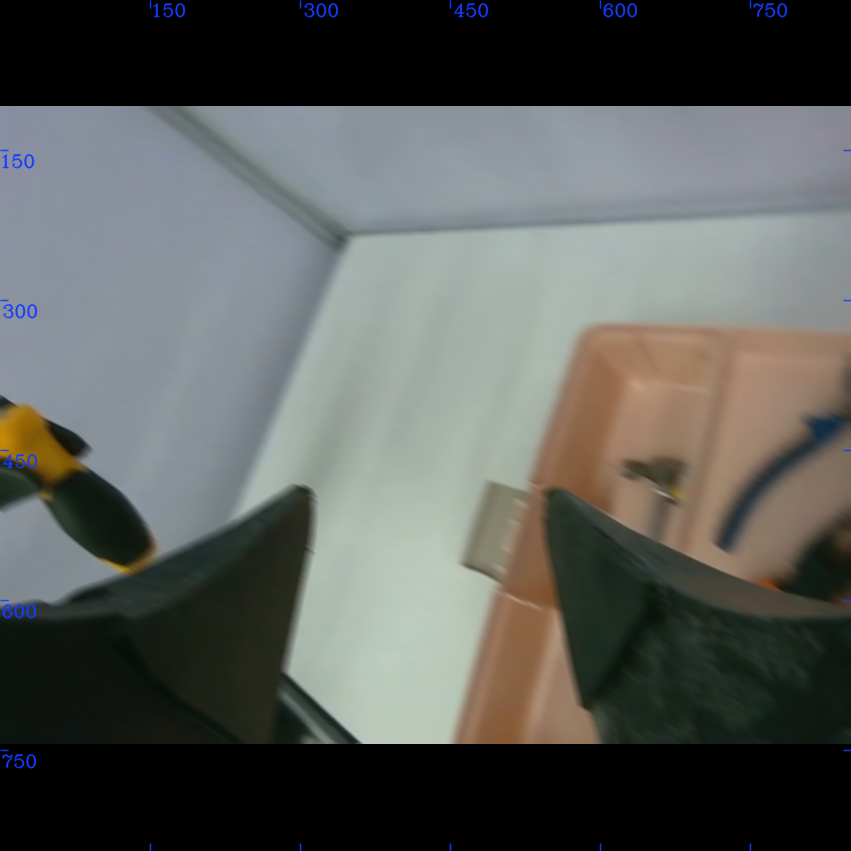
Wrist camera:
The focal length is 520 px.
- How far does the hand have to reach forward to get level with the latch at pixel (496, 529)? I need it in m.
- about 0.165 m
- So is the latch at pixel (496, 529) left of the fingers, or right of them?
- right
